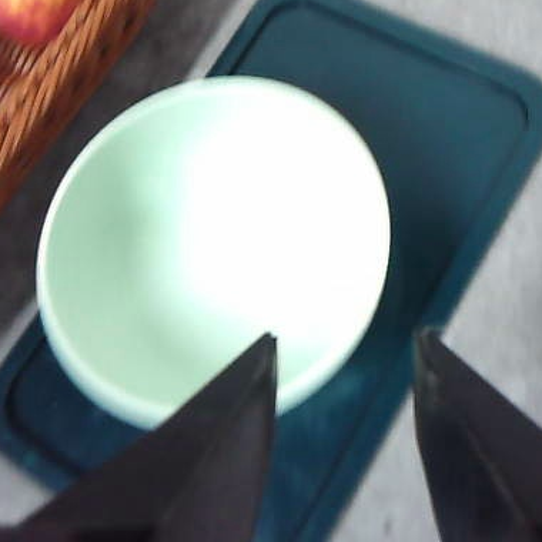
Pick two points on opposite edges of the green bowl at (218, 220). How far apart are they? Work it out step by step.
Real size ≈ 13.1 cm
Opposite edges: (37, 270), (388, 228)
Size in pixels = √((388 - 37)² + (270 - 228)²) = 354 px
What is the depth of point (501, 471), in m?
0.077
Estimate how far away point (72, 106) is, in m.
0.320
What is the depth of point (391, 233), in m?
0.292
